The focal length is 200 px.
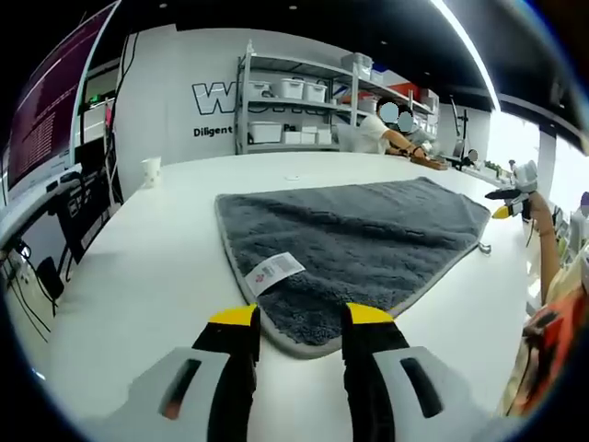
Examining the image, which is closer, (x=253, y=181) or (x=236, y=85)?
(x=253, y=181)

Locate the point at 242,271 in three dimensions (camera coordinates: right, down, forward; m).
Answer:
(-0.056, 0.050, 0.183)

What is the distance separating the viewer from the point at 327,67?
1938mm

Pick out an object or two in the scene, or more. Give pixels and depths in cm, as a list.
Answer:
- white care label (273,271): 17.4 cm
- white table (148,268): 17.5 cm
- dark grey towel (359,229): 25.4 cm
- paper cup (151,170): 43.4 cm

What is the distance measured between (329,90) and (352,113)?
803 millimetres

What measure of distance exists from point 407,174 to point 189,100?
8.429 feet

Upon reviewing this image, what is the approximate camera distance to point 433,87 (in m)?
3.364

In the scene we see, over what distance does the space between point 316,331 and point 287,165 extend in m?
0.663

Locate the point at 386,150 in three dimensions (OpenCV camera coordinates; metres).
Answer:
(0.801, -0.634, 1.563)

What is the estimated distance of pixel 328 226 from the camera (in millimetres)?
259

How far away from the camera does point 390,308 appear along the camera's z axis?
5.62 inches

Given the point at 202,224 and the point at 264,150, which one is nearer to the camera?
the point at 202,224

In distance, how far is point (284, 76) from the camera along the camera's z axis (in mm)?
2283

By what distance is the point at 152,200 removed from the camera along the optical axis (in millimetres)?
371

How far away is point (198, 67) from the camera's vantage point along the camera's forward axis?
5.582ft

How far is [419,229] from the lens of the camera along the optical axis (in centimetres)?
24.1

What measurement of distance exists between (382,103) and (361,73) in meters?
1.295

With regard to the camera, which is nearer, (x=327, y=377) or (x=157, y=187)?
(x=327, y=377)
